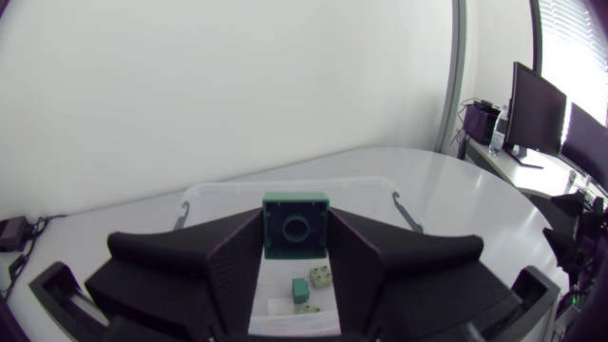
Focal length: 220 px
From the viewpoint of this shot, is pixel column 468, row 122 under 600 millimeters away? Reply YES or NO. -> NO.
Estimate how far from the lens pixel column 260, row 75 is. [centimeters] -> The depth is 54.3 centimeters.
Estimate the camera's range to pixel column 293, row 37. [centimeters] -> 53.8 centimeters.
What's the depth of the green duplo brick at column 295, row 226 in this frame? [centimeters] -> I'd estimate 9.4 centimeters.
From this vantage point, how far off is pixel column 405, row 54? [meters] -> Pixel column 405, row 54 sits about 0.793 meters away.
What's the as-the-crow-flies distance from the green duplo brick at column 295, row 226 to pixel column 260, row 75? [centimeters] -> 51.9 centimeters or so.
